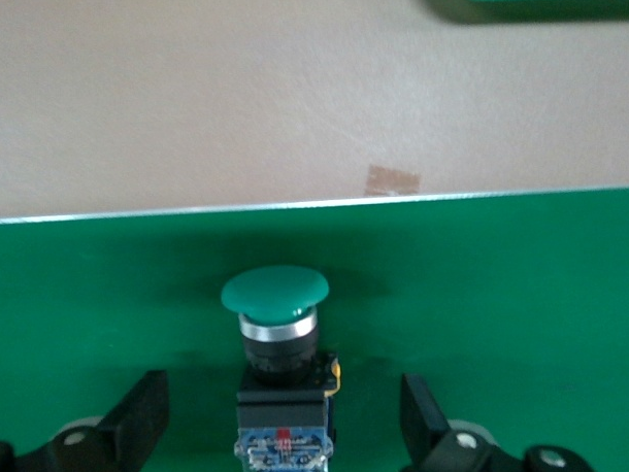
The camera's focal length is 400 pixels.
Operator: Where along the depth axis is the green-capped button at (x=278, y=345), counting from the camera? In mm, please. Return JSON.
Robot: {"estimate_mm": 139}
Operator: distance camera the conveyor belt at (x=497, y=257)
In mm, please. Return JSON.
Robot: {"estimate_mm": 152}
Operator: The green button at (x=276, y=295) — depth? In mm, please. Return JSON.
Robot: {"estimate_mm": 145}
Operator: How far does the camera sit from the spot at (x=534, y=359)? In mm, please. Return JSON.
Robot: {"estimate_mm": 157}
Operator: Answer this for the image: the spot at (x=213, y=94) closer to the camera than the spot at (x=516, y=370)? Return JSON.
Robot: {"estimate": false}
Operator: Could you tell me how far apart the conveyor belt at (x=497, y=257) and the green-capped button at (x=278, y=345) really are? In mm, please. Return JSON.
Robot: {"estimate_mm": 89}
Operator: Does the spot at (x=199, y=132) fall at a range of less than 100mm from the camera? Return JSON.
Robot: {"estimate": false}
